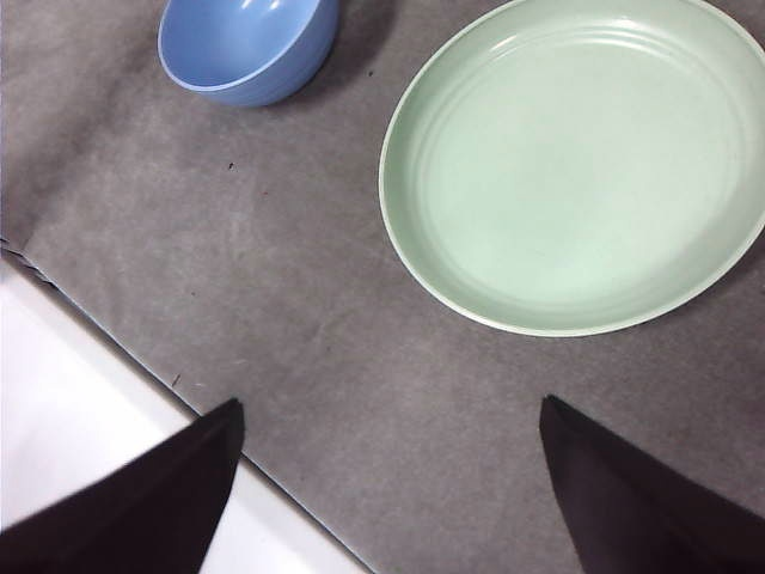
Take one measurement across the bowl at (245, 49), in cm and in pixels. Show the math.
Physical size ≈ 12.0 cm
Edges: (158, 53), (329, 53)
Size in pixels = 329 − 158 = 171 px
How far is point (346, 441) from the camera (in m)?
0.304
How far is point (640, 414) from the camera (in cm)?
25.4
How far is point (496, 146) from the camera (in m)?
0.320
